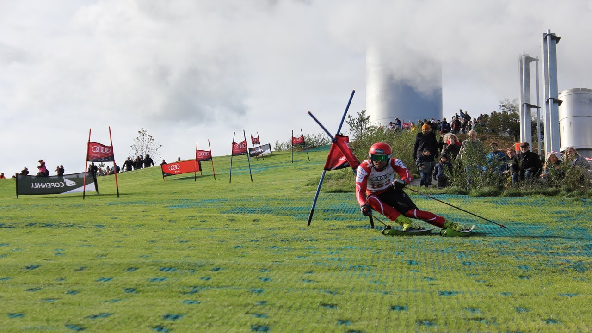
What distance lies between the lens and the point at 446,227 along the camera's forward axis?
843 cm

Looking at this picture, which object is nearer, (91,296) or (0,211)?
(91,296)

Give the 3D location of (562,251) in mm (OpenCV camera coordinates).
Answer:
(3485, 1115, 7156)

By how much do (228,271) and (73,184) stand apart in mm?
16215

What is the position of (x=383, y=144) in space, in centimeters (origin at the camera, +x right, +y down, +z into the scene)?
(137, -34, 855)

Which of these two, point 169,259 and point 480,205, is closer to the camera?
point 169,259

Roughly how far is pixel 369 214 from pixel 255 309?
454cm

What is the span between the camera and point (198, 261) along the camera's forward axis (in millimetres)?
6355

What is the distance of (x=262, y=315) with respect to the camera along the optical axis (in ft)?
14.0

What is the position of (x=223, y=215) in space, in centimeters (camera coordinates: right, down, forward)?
(-148, 100, 1115)

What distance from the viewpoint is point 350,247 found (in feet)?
24.9

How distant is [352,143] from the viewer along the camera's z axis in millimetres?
24594

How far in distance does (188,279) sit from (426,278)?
2.47 m

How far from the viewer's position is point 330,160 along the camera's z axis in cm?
1023

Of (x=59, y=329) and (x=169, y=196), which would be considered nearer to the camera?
(x=59, y=329)

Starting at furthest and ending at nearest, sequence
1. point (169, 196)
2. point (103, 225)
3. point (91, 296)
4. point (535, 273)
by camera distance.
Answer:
point (169, 196)
point (103, 225)
point (535, 273)
point (91, 296)

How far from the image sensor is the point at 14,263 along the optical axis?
6.15 m

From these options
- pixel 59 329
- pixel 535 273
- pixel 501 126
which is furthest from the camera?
pixel 501 126

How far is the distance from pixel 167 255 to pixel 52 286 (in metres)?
1.78

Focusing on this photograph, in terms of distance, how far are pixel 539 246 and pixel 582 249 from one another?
0.52 meters

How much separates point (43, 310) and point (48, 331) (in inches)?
23.2

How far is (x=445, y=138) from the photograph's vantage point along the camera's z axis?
626 inches

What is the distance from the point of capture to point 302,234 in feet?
28.5
